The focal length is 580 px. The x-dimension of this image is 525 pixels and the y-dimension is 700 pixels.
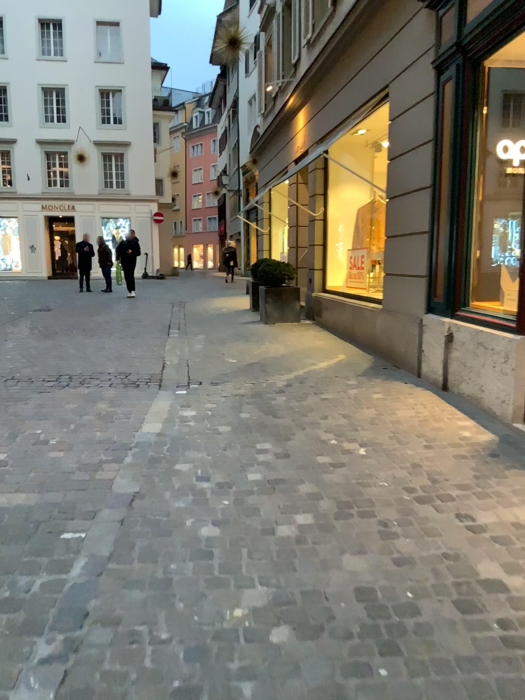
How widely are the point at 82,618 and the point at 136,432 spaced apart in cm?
198

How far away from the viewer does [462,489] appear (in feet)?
9.71

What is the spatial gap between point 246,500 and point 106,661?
1.20 metres

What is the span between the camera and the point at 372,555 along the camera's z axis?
2.36m

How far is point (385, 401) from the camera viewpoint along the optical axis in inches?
181

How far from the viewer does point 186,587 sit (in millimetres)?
2127

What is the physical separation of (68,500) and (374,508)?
148cm

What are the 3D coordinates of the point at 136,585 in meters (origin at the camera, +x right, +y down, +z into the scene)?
(-0.46, 0.90, 2.15)

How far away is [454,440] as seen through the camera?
12.1 ft

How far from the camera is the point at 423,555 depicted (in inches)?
92.7

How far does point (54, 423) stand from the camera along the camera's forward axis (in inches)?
158

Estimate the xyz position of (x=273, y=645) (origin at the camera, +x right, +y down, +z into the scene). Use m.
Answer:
(0.04, 0.95, 1.83)

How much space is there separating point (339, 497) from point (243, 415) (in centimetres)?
152

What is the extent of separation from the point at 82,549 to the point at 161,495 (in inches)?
23.1

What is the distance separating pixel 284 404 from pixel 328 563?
2301 mm

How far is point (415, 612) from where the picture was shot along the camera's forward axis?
1985 millimetres

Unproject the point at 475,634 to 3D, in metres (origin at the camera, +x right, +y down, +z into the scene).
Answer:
(0.69, 0.94, 1.87)

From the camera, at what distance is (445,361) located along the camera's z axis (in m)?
4.87
